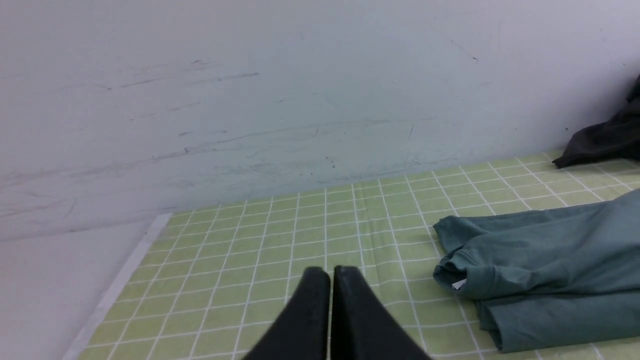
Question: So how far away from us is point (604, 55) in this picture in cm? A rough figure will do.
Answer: 70 cm

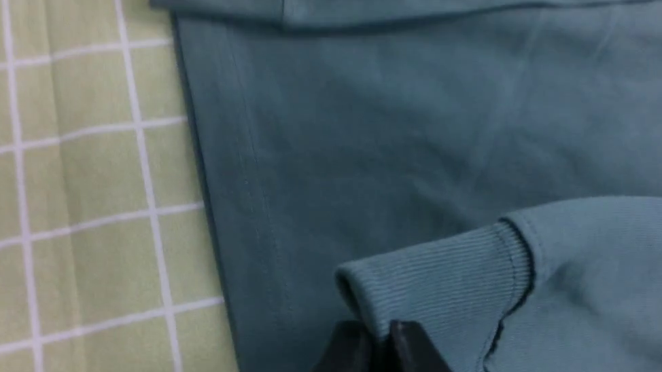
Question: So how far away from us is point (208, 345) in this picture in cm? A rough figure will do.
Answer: 22 cm

